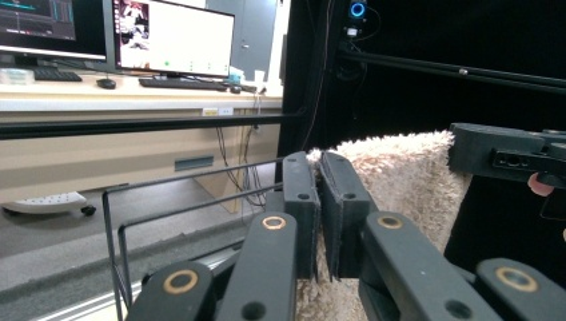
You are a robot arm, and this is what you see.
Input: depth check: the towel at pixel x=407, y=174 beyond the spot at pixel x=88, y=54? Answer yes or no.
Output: no
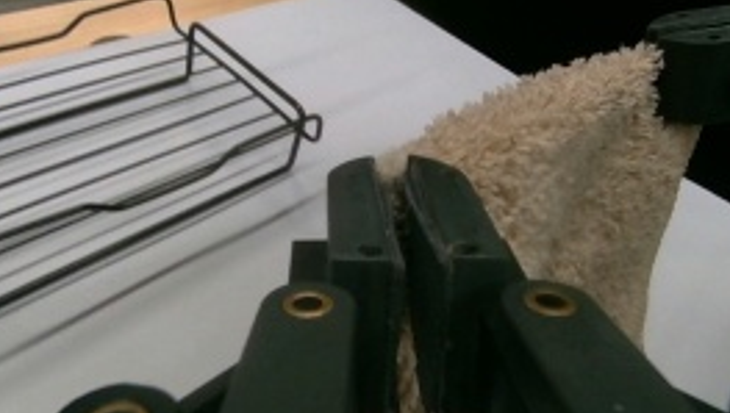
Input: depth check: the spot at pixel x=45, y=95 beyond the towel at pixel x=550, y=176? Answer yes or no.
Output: yes
